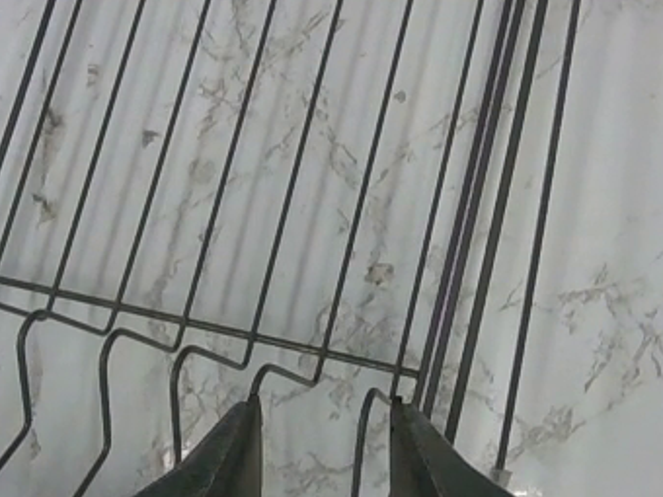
Question: Distance of point (39, 135) from the lens? [meters]
Answer: 0.372

Question: Camera-to-point (28, 69) range? [meters]
Answer: 0.381

Question: How far is point (96, 330) from where the picture was taken? [meters]
Answer: 0.340

Question: Determine whether point (80, 458) is located at a distance greater than 0.2 m from the camera. Answer yes or no.
Answer: yes

